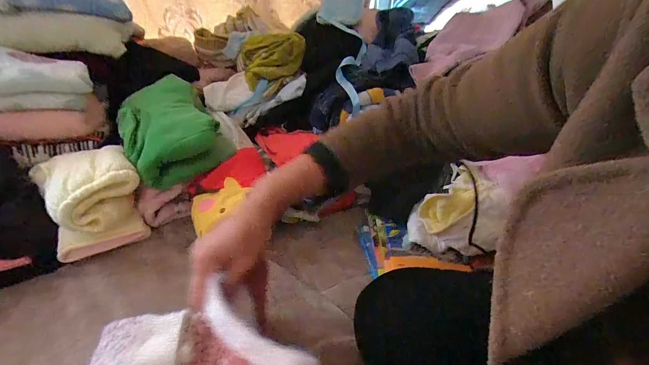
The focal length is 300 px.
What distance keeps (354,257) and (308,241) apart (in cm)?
8.7

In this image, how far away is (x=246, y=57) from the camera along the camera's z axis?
2.376 ft

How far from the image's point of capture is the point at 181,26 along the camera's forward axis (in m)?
0.903

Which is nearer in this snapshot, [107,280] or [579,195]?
[579,195]

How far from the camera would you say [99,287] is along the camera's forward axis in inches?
17.64

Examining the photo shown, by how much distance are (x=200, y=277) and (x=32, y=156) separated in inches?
18.53

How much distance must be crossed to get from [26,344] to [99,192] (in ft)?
0.683

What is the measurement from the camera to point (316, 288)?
471 millimetres

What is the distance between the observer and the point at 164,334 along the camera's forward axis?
35.0 cm

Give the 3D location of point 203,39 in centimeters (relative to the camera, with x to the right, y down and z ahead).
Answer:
(-35.0, -41.4, 85.6)

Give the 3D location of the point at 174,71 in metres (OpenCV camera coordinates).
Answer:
(-0.377, -0.280, 0.745)

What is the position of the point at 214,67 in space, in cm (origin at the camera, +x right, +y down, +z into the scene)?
(-33.7, -35.3, 90.7)

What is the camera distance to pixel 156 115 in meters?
0.533

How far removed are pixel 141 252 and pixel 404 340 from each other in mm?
432

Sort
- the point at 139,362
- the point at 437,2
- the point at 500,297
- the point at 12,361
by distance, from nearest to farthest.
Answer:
the point at 500,297 → the point at 139,362 → the point at 12,361 → the point at 437,2

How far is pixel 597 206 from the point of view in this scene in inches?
5.84

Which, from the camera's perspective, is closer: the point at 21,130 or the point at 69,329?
the point at 69,329

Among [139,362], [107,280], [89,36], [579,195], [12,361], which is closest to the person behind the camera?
[579,195]

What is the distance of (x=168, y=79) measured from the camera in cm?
61.2

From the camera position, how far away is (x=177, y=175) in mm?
516

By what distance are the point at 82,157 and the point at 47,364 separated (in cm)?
30.6

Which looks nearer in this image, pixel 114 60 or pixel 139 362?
pixel 139 362

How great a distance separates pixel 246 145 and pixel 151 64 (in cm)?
32.7
